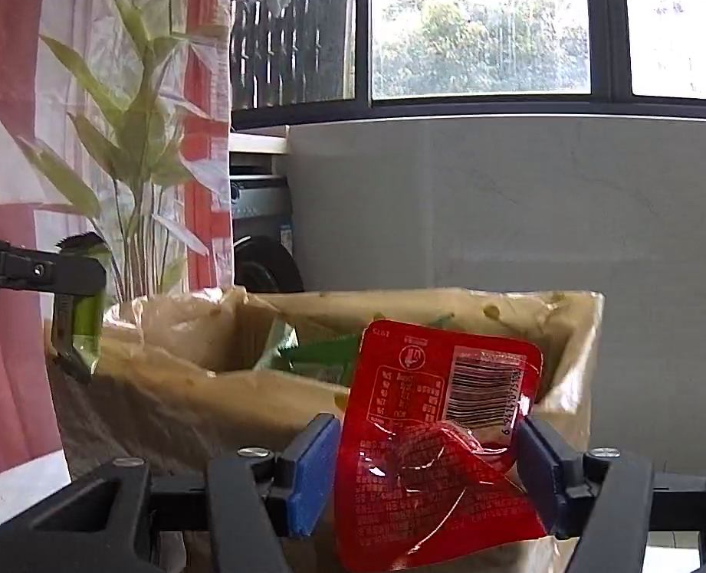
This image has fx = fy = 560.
Point to the crinkled red plastic snack pouch.
(438, 450)
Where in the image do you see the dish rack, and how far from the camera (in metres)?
There isn't a dish rack in this view.
